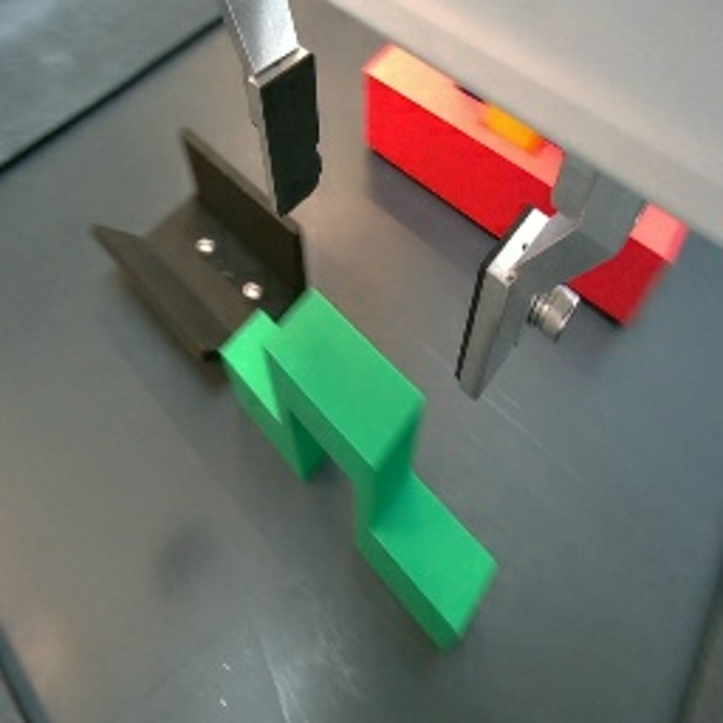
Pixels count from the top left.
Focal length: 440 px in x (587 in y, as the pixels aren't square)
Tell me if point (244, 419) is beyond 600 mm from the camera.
no

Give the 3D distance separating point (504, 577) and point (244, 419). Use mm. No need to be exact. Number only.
167

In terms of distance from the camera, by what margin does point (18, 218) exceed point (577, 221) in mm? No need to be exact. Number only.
258

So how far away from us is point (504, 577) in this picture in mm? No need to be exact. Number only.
237

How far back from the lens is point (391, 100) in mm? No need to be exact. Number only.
334

